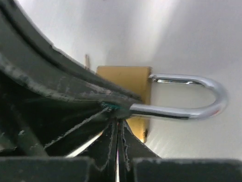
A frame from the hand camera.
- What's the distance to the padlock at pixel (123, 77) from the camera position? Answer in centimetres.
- 17.7 cm
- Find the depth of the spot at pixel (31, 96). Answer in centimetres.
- 9.5 cm
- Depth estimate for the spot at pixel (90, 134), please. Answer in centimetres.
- 14.7 cm
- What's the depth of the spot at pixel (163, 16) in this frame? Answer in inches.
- 6.9 in
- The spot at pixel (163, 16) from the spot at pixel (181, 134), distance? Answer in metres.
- 0.103 m
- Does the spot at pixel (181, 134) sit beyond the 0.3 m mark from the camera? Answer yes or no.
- no
